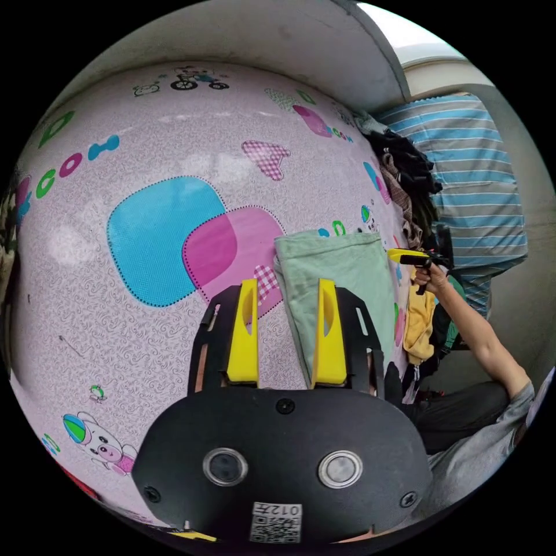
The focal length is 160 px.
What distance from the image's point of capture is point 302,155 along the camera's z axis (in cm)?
29.1

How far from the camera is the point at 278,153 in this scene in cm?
25.3

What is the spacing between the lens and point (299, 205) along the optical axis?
0.268 m

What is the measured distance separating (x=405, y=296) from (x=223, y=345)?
807mm

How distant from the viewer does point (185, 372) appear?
5.99 inches

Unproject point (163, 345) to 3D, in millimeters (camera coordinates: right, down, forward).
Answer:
(-128, 70, 144)

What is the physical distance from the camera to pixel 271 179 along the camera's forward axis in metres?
0.238

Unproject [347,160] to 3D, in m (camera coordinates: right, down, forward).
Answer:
(0.215, -0.388, 0.413)

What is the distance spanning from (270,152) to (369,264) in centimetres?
34.6

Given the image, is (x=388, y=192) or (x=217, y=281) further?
(x=388, y=192)

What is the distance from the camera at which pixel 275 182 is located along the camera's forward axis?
243 millimetres

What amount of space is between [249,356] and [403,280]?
77.6 cm

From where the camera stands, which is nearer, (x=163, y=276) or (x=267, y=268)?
(x=163, y=276)

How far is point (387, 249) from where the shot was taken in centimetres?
50.0

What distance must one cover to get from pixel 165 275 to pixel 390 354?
0.678 metres

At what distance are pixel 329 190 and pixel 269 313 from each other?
30.2cm

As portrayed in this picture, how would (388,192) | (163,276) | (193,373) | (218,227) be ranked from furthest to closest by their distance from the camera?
(388,192)
(218,227)
(163,276)
(193,373)

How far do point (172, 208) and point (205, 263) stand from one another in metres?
0.080

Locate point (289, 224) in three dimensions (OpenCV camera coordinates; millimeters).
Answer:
(14, -92, 252)

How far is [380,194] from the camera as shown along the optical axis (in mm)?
546

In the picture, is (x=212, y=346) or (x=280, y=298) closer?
(x=212, y=346)

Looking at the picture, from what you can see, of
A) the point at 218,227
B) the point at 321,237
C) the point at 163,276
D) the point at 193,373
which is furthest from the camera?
the point at 321,237

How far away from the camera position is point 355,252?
347 mm
